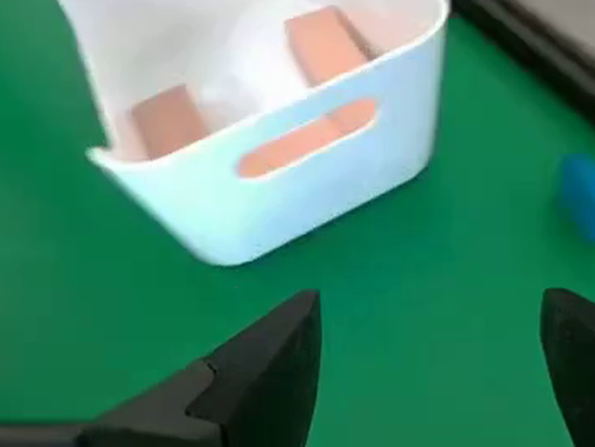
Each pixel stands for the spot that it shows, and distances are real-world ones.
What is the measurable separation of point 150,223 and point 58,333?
61 mm

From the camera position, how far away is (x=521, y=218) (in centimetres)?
22.6

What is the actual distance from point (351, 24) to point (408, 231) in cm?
13.4

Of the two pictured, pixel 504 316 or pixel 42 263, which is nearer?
pixel 504 316

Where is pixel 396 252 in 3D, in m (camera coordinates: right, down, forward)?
(0.043, 0.012, 0.231)

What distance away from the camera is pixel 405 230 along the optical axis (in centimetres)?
23.6

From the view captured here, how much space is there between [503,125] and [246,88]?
0.140m

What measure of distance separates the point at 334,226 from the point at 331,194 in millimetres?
22

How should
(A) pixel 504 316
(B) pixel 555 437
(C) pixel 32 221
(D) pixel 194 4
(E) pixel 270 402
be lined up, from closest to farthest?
(E) pixel 270 402
(B) pixel 555 437
(A) pixel 504 316
(C) pixel 32 221
(D) pixel 194 4

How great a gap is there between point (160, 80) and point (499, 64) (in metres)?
0.191

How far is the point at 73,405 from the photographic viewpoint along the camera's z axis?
8.93 inches

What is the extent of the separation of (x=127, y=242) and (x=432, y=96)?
15.4 cm

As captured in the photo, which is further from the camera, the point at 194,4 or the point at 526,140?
the point at 194,4

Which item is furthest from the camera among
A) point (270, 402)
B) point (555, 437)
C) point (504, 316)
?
point (504, 316)

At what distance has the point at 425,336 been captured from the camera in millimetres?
208

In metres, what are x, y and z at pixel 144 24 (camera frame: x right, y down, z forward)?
(-0.088, -0.117, 0.334)

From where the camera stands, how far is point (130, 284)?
0.253 metres

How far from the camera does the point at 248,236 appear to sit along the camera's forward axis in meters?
0.230

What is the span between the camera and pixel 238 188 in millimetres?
204

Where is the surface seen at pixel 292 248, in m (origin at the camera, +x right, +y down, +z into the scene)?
(-0.001, 0.011, 0.245)

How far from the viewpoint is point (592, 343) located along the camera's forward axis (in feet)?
0.259

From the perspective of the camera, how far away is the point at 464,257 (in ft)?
0.729
